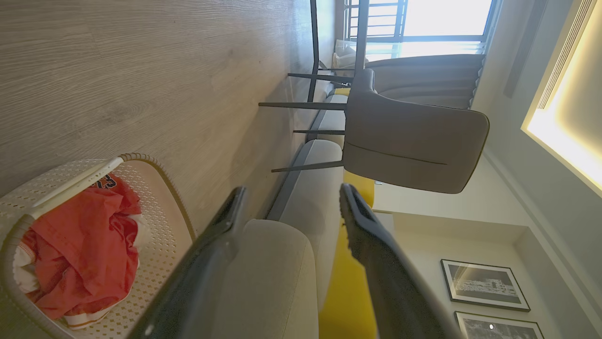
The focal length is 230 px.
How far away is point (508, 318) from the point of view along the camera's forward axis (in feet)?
6.285

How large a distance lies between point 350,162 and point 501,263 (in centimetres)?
244.8

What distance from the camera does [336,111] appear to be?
2265 millimetres

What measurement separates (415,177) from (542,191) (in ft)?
8.446

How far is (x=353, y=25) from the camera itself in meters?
3.392

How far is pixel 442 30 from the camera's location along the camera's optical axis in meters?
3.212

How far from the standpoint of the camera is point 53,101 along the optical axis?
0.340 m

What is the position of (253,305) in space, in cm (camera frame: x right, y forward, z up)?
(-11.2, 54.9, -34.6)

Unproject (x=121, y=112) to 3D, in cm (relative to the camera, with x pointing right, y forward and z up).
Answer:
(-35.9, 45.5, 9.9)

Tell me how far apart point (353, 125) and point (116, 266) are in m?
0.924

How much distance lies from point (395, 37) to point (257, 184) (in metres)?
3.421

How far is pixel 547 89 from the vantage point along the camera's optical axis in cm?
229.5

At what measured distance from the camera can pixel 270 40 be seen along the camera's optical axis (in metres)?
1.143

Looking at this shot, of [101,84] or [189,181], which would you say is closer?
[101,84]

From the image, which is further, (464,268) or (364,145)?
(464,268)

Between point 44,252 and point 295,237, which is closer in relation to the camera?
point 44,252

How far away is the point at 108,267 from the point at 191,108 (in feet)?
1.404

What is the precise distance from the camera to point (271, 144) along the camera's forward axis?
1260mm

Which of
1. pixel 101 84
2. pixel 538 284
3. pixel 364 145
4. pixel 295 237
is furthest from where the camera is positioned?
pixel 538 284

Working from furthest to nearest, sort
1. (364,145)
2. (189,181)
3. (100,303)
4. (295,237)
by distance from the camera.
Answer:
(364,145), (295,237), (189,181), (100,303)

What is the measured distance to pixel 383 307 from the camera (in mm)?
61

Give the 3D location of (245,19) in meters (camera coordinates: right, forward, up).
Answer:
(-0.214, 0.906, 0.569)

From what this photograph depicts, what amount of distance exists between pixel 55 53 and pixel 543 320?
334.3 centimetres
